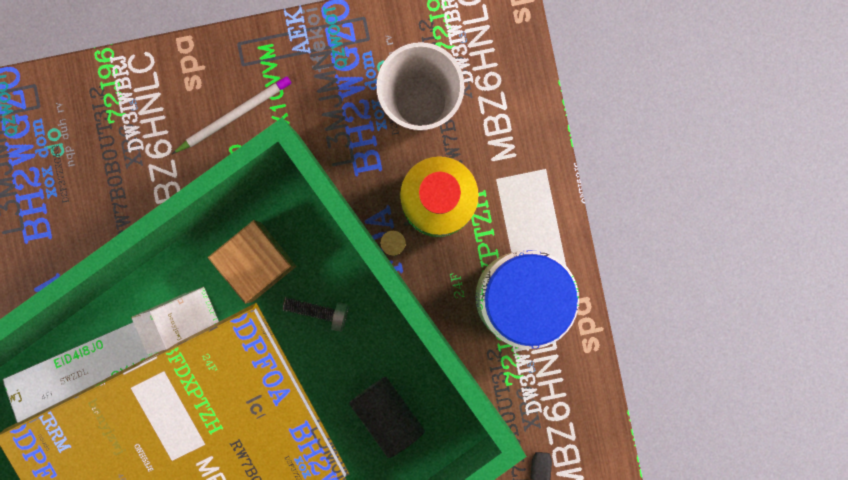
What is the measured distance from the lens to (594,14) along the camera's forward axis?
1895 millimetres

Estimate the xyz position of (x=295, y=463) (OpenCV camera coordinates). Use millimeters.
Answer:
(-93, 161, 921)

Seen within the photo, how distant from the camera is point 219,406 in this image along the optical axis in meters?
0.915

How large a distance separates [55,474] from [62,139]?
278 mm

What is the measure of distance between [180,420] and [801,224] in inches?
48.21

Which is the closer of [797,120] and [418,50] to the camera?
[418,50]

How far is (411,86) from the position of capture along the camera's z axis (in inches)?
40.84

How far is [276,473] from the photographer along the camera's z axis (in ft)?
3.028

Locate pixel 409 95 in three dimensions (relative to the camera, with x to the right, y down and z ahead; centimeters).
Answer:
(-1.2, -11.7, 103.7)

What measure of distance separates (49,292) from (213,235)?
0.159m

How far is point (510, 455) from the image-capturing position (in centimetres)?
91.5

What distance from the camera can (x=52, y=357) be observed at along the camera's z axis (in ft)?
3.390

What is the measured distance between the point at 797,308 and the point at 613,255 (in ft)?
0.925

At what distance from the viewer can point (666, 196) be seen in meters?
1.888

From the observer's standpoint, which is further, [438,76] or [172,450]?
[438,76]

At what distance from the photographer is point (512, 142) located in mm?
1040

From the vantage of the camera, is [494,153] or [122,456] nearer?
[122,456]
